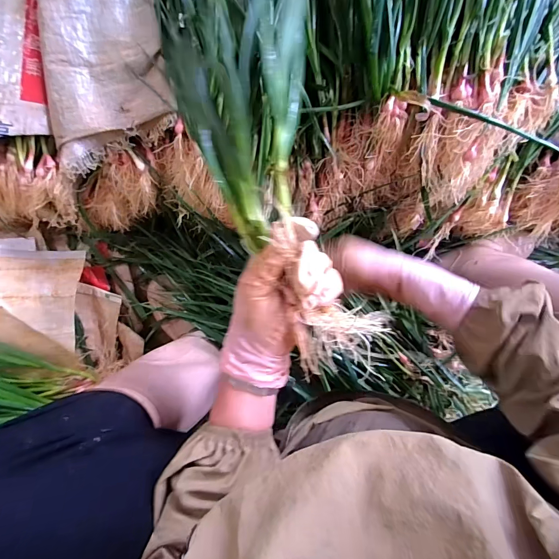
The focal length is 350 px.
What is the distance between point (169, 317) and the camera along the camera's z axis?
632 millimetres

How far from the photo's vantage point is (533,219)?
2.165 feet

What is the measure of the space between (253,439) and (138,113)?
0.456m

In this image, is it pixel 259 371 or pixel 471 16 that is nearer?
pixel 259 371

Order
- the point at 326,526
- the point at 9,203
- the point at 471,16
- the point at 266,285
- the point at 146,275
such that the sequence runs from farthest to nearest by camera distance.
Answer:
1. the point at 146,275
2. the point at 9,203
3. the point at 471,16
4. the point at 266,285
5. the point at 326,526

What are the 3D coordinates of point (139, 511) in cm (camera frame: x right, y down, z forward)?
(-12.5, 20.3, 31.5)

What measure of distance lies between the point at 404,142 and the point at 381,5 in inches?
6.79

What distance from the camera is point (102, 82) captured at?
47.7cm

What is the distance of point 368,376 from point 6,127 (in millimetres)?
655

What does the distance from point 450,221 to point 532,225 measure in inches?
6.65

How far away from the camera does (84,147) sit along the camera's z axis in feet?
1.592

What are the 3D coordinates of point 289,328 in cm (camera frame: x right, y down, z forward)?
(0.8, 4.4, 32.8)

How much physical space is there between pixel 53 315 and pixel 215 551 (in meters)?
0.520

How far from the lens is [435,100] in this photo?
18.22 inches

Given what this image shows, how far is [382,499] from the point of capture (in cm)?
23.0

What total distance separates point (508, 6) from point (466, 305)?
1.332 ft

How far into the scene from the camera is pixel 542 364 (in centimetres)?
31.4

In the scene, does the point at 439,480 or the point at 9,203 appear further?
the point at 9,203

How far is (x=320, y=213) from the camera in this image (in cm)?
55.8

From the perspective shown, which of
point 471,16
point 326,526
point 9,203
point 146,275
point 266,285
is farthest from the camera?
point 146,275

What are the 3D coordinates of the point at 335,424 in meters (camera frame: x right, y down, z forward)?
(0.059, 0.153, 0.390)

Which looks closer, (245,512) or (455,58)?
(245,512)

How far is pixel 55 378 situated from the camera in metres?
0.645
